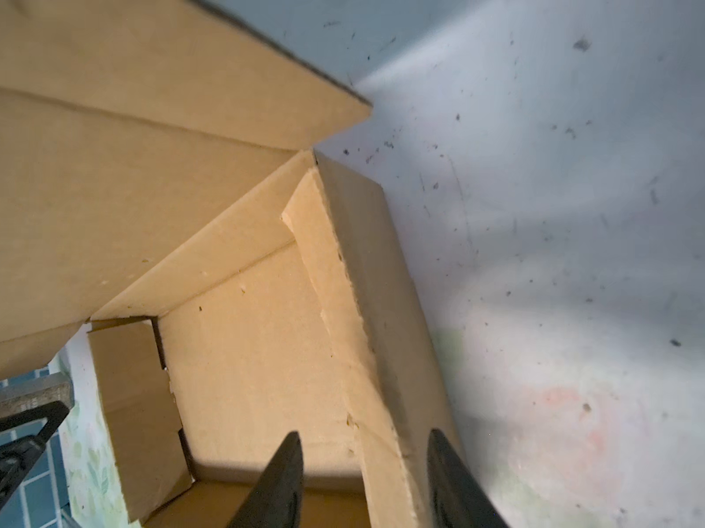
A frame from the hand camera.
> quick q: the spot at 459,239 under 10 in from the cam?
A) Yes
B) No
A
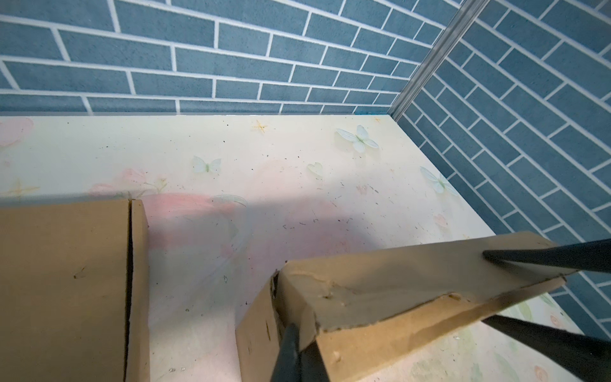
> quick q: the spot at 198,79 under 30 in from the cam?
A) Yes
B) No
A
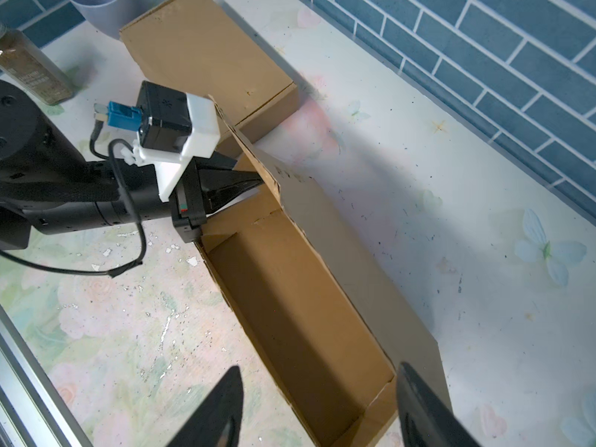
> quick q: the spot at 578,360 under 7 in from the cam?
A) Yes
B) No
B
